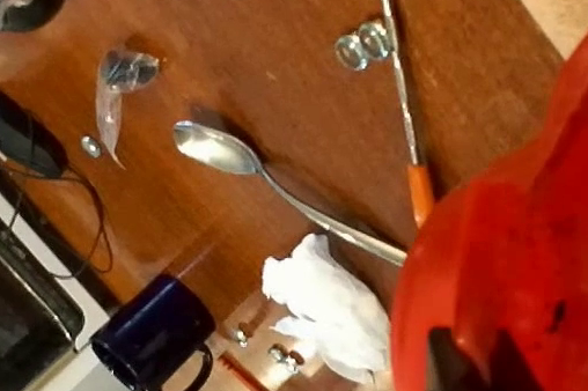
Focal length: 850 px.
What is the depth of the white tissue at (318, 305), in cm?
63.8
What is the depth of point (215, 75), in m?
0.54
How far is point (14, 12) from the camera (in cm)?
54.7
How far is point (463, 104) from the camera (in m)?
0.40
